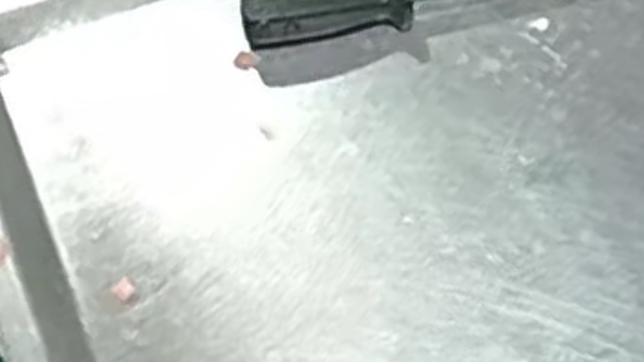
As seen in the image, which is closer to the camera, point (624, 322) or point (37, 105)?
point (624, 322)

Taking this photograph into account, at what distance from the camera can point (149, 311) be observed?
695 millimetres

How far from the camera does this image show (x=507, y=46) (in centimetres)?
79.1

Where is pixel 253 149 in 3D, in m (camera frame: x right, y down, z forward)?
(-0.046, -0.021, 0.761)

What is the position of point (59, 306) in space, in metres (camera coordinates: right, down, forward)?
(-0.158, 0.076, 0.689)

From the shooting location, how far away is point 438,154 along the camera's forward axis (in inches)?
29.70

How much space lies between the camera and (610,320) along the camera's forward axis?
2.248 ft

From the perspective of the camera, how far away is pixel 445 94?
2.549ft

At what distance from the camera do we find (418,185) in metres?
0.742

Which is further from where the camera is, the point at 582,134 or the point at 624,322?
the point at 582,134

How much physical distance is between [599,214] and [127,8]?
354 millimetres

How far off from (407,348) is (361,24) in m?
0.237

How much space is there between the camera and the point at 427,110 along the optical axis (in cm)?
77.2

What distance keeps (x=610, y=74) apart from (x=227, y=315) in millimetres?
310

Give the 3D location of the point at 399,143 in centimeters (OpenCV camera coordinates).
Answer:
(5.2, -2.5, 75.9)

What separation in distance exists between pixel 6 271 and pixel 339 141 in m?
0.229

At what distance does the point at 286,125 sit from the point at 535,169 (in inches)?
6.68

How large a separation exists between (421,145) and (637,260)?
0.525 ft

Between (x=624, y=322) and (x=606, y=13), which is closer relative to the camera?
(x=624, y=322)

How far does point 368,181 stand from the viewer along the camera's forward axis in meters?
0.744

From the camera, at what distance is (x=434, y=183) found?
74.2cm
